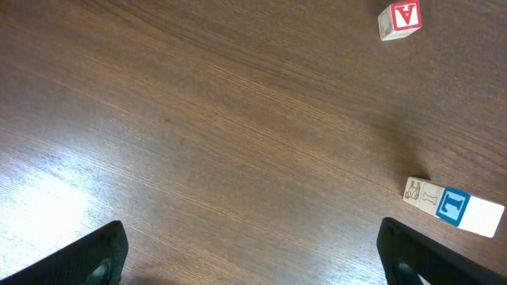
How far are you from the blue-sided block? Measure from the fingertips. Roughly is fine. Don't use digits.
Twenty-three centimetres.
